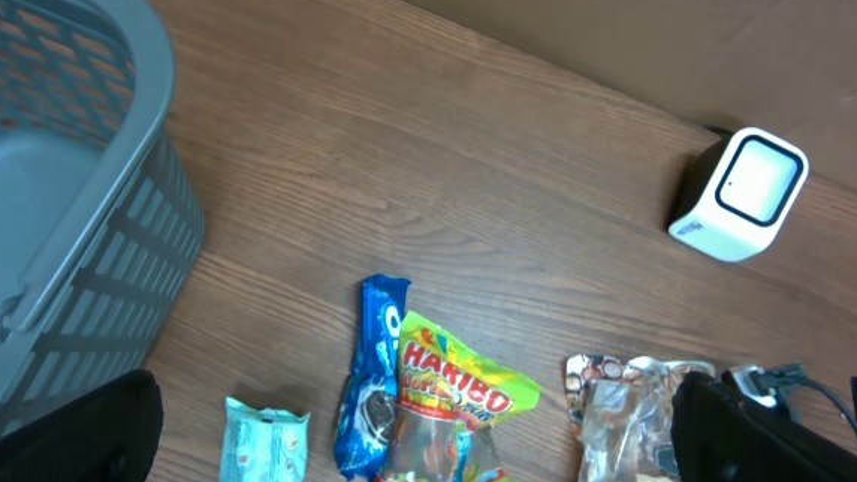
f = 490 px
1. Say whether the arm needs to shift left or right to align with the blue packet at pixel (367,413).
left
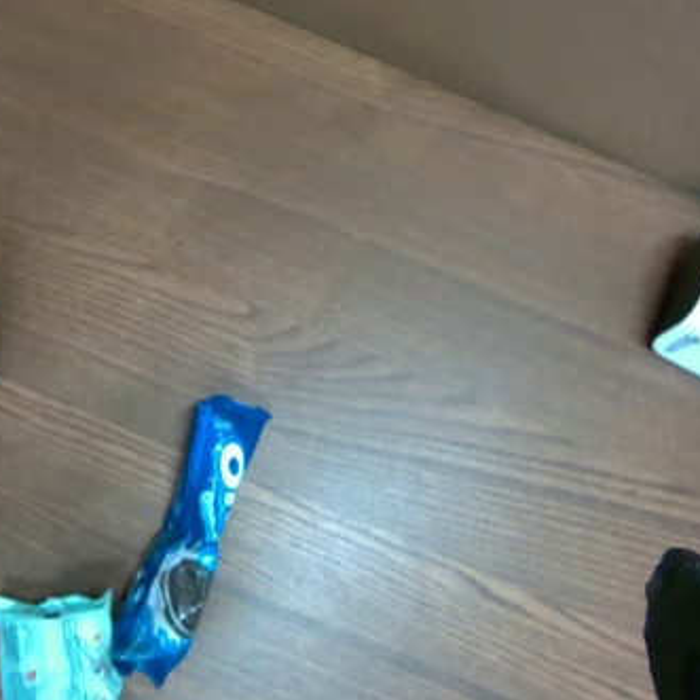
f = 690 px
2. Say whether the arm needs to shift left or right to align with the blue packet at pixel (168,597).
left
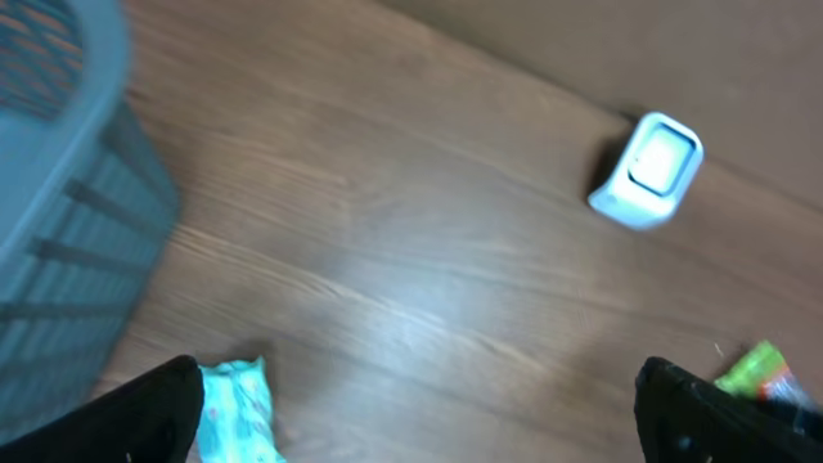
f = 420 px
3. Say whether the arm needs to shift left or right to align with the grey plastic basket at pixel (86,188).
left
